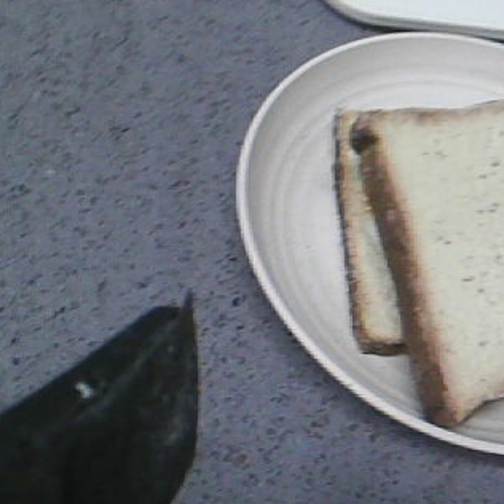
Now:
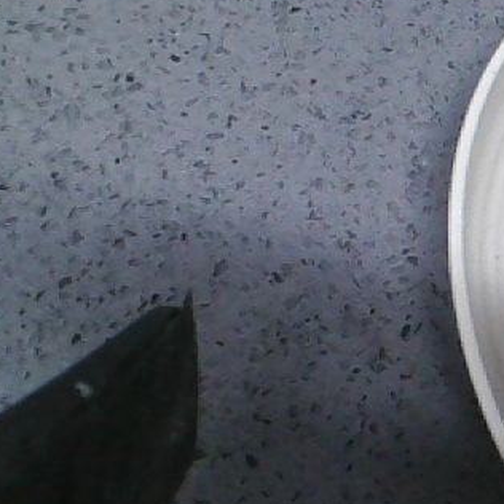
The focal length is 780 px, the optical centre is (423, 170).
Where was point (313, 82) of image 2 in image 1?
[145, 169]
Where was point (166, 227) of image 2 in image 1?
[62, 268]
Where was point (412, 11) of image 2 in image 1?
[206, 117]
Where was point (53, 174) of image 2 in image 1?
out of view
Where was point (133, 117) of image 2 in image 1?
[28, 209]
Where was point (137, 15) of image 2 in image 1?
[21, 150]
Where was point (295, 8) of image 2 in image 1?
[126, 129]
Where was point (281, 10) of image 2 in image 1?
[116, 131]
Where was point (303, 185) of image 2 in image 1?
[150, 229]
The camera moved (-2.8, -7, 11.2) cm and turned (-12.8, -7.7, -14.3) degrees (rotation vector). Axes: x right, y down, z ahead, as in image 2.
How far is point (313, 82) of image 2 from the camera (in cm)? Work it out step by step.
Match in image 1: (145, 169)
Lens distortion: small
Corrected for the turn = (145, 169) rotated by (12.8, 7.7, 14.3) degrees = (281, -60)
Shift in y = -60 − 82 = -142 px
Pixels from centre = -60 − 170 = -230 px
Depth = (focal length × move down − pixels from centre × move ahead) ÷ shift = (780 × (-7) − (-230) × 11.2) ÷ (-142) = (-5460 − (-2576)) ÷ (-142) = -2884 ÷ (-142) = 20.3 cm
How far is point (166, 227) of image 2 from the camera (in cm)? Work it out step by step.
Match in image 1: (62, 268)
Lens distortion: small
Corrected for the turn = (62, 268) rotated by (12.8, 7.7, 14.3) degrees = (188, 18)
Shift in y = 18 − 227 = -209 px
Pixels from centre = 18 − 170 = -152 px
Depth = (focal length × move down − pixels from centre × move ahead) ÷ shift = (780 × (-7) − (-152) × 11.2) ÷ (-209) = (-5460 − (-1702.4)) ÷ (-209) = -3757.6 ÷ (-209) = 18.0 cm
